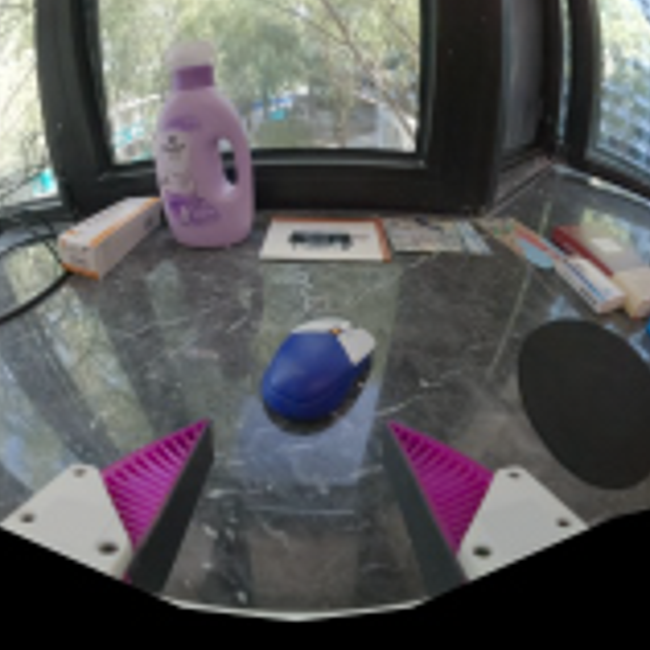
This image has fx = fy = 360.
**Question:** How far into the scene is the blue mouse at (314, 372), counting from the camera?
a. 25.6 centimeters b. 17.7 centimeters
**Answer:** a

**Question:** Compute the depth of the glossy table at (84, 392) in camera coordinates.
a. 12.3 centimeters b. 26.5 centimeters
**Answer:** b

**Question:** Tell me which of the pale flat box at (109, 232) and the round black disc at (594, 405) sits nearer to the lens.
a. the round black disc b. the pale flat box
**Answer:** a

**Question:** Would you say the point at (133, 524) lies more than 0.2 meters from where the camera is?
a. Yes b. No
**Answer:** b

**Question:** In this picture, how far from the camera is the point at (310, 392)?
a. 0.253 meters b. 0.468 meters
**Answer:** a

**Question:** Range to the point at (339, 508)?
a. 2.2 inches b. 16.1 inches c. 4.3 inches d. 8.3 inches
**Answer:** d

